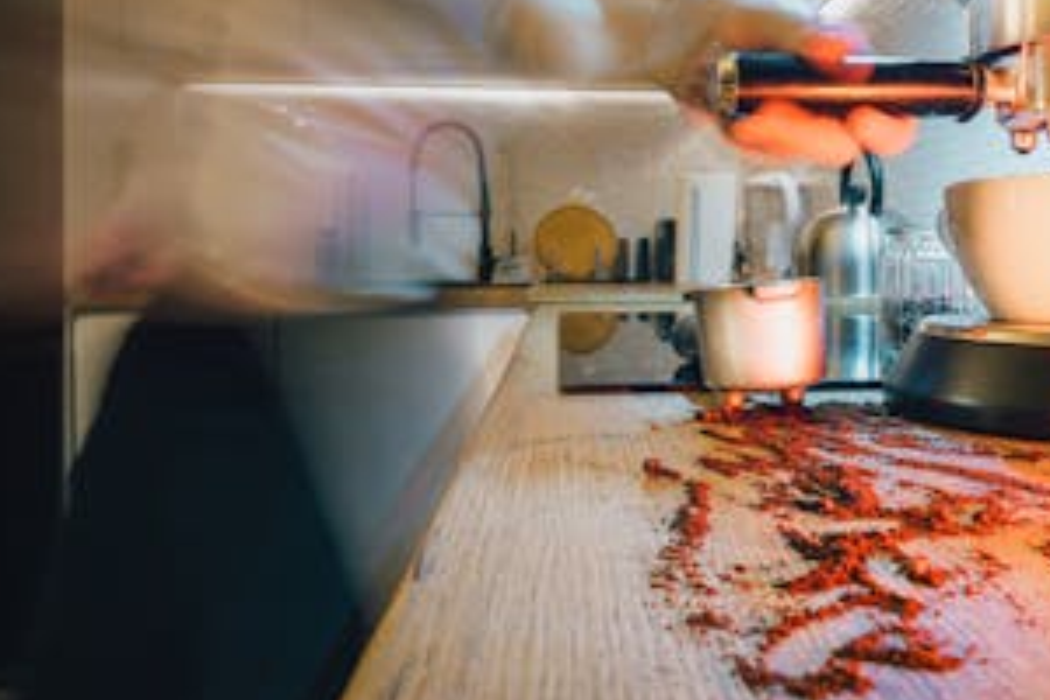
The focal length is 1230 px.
**How far into the scene is the silver kettle at <845, 236>, counting from the camera? Report lengths in m. Round it.**
about 1.3 meters

**Checking: how far is the portafilter handle at <845, 89> from the point at <8, 75>? Report lengths in m. Round it.**
about 1.4 meters

**Which has more distance from the camera: the portafilter handle at <845, 89> or the point at <351, 26>?**
the point at <351, 26>

**How far is the point at <418, 61> from where the picture was taken? Report lengths in m. Round it.**
about 1.8 meters

**Hey, which is nearer the camera, the point at <8, 75> or the point at <859, 253>?**
the point at <859, 253>

